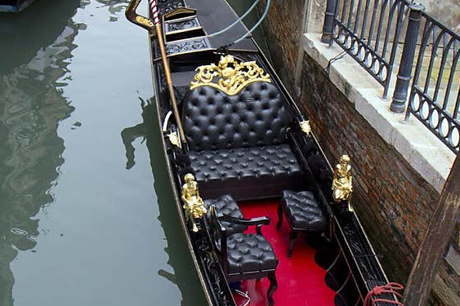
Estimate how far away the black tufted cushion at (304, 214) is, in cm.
428.1
